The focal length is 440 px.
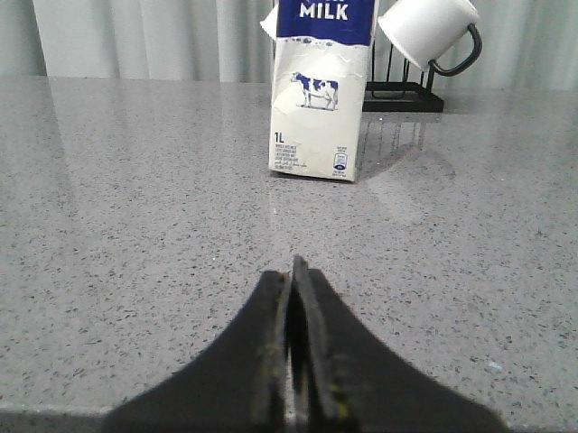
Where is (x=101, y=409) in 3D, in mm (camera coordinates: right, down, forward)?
(-73, 83, 173)

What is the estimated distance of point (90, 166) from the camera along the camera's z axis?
1.310 ft

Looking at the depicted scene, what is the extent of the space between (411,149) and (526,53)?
43.0 centimetres

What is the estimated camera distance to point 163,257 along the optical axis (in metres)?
0.268

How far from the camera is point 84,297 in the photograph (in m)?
0.234

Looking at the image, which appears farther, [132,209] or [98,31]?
[98,31]

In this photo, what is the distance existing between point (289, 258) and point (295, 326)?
16.3 centimetres

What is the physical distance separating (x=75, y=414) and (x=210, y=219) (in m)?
0.159

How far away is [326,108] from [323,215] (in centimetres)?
8.6

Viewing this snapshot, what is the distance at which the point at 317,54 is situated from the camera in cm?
33.2

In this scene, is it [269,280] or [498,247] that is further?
[498,247]

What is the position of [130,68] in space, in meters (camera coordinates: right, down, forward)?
(-0.268, -0.216, 0.750)

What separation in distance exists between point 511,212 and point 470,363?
0.168 meters

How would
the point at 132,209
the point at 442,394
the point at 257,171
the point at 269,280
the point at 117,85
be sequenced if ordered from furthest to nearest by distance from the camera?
the point at 117,85 > the point at 257,171 > the point at 132,209 > the point at 269,280 > the point at 442,394

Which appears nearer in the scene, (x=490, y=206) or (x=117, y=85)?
(x=490, y=206)

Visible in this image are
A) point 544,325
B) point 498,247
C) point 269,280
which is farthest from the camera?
point 498,247

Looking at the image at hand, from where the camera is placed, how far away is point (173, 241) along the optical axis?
285 mm

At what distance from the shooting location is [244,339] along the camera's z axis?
80mm

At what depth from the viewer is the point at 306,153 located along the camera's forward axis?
365 millimetres

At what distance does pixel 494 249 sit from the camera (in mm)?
281

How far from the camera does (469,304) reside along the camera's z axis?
232 millimetres

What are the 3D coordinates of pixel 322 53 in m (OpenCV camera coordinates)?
(0.025, -0.106, 0.331)

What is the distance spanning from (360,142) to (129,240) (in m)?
0.272
